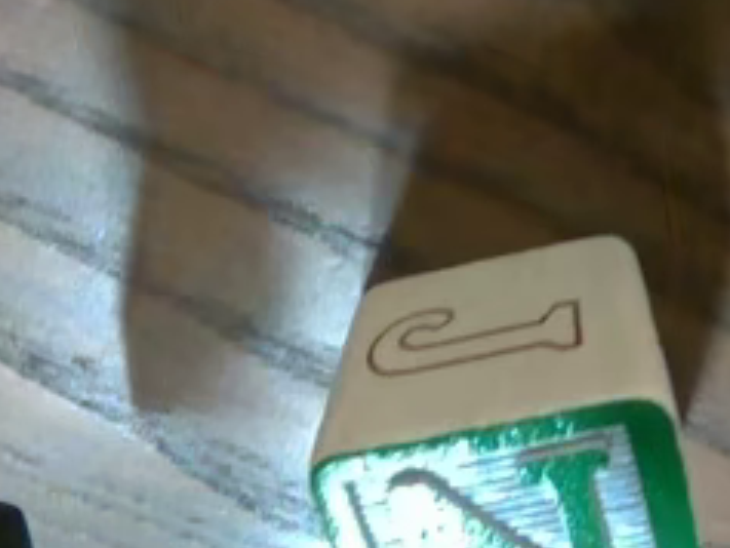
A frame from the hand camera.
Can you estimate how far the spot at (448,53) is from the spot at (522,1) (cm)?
Approximately 0.9 cm
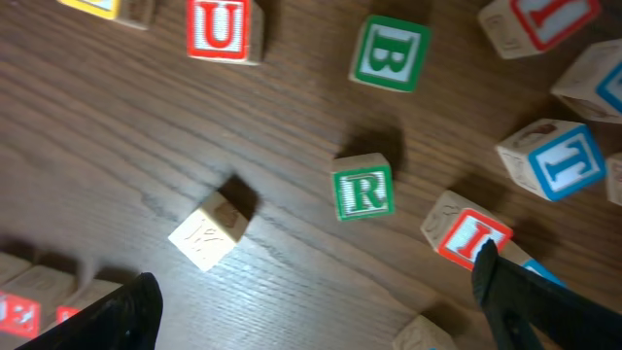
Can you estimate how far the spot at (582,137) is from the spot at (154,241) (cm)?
Approximately 25.5 cm
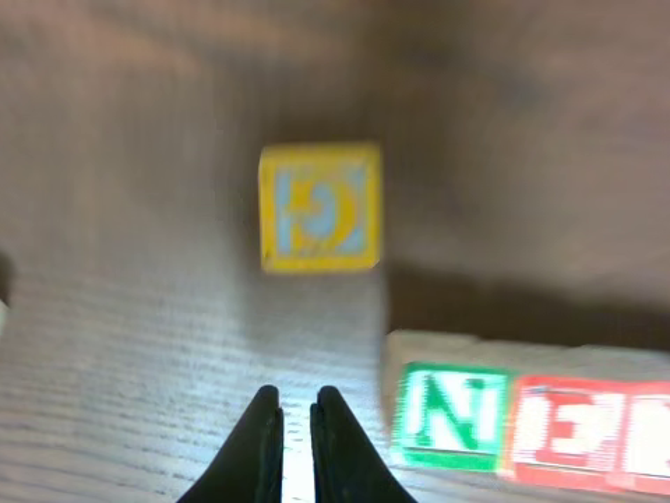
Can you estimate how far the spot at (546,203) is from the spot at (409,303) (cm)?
Approximately 5.4 cm
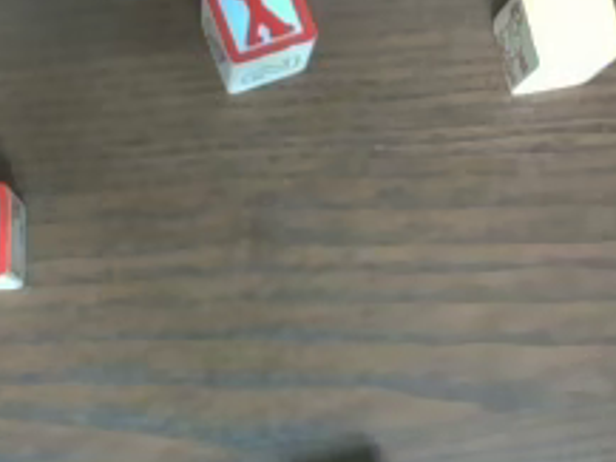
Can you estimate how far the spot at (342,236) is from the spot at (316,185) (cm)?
Approximately 2.0 cm
